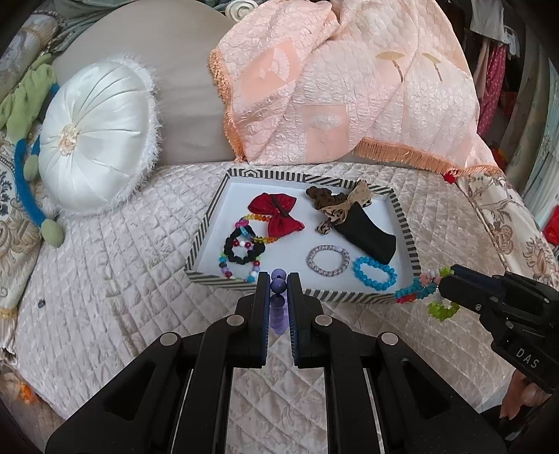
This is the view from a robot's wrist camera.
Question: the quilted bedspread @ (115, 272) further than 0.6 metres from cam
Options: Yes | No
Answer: No

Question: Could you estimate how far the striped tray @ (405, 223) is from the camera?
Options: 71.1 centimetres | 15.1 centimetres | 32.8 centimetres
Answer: 32.8 centimetres

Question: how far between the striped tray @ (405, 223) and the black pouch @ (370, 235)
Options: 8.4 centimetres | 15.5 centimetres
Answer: 8.4 centimetres

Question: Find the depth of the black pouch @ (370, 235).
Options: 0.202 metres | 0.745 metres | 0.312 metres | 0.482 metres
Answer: 0.312 metres

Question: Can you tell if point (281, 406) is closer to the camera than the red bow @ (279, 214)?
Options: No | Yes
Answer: Yes

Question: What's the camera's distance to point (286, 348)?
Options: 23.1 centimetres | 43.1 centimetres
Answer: 23.1 centimetres

